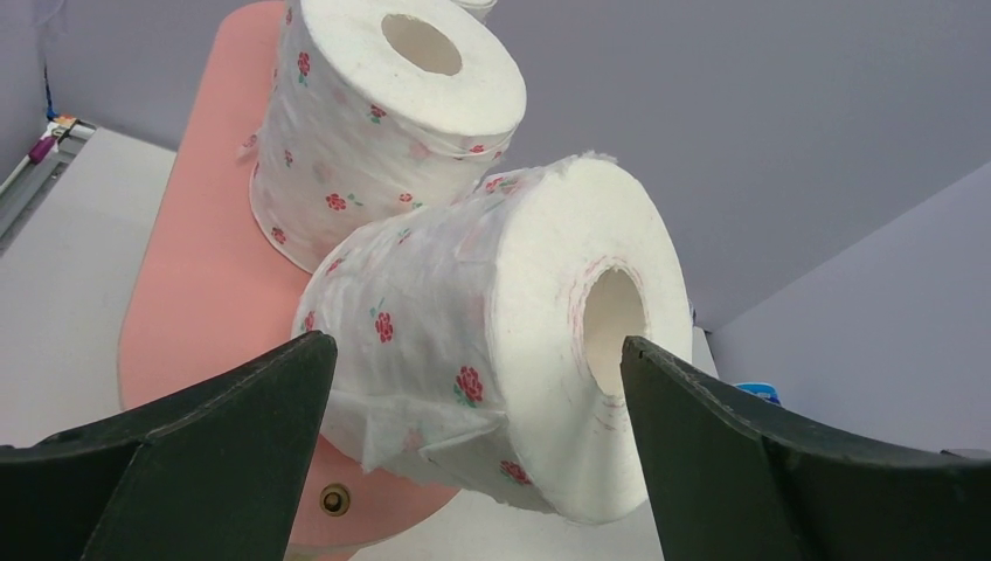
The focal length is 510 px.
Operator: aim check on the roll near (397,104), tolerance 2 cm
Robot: No
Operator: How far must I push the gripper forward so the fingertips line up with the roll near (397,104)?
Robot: 8.8 cm
